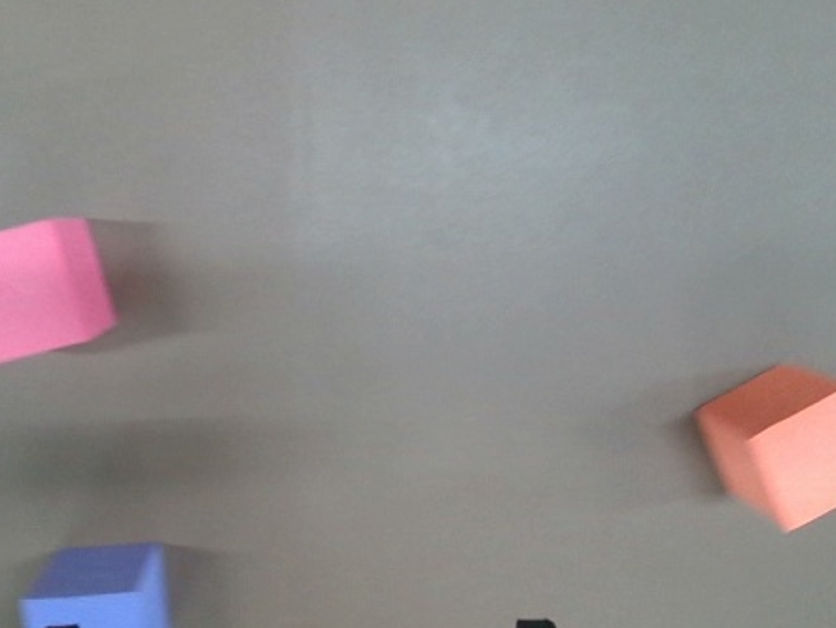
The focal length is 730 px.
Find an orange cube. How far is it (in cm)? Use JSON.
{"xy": [791, 445], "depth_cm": 38.7}
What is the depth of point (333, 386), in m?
0.425
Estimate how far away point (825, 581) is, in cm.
47.4
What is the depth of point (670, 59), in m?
0.400
